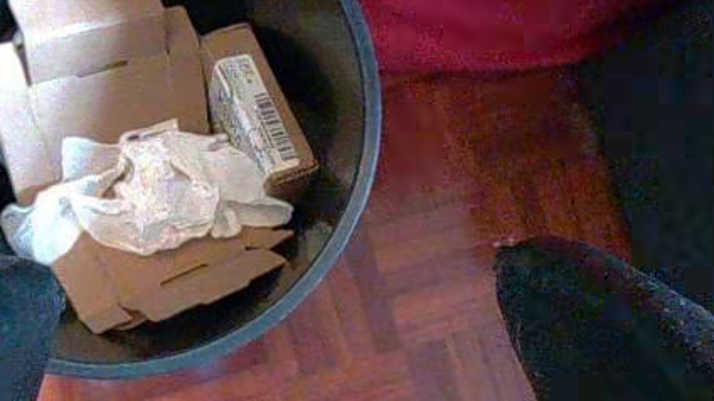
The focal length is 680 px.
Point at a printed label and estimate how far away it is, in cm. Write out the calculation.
Location: (241, 105)
Opposite edges: (218, 61), (274, 172)
Apparent size = sqrt((274 - 218)^2 + (172 - 61)^2) = 124 px
Real size ≈ 8.8 cm
Depth = focal length * real size / apparent size = 680 * 8.8 / 124 = 48.3 cm
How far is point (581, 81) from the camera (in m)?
0.627
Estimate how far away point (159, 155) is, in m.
0.460
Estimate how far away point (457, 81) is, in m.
0.633
